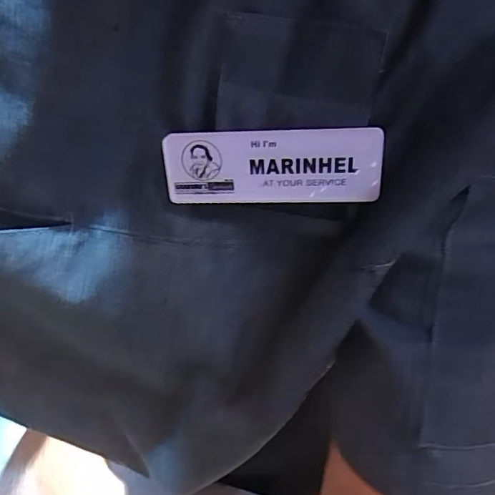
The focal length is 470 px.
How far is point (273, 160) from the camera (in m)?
0.17
